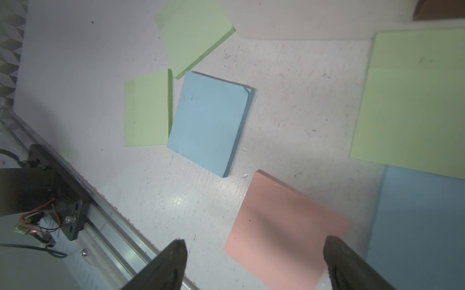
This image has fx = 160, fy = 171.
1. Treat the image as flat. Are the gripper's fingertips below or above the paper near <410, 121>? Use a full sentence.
The gripper's fingertips appear below the paper near <410, 121> in the image.
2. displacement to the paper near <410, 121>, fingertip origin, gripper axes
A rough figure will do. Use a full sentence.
The hand-frame displacement from the fingertips to the paper near <410, 121> is 10 cm right, 6 cm up and 3 cm forward.
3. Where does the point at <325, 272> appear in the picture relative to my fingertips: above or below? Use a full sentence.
The point at <325, 272> appears below the fingertips in the picture.
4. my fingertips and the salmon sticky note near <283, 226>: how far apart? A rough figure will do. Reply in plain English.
Straight-line range from the fingertips to the salmon sticky note near <283, 226>: 4 cm.
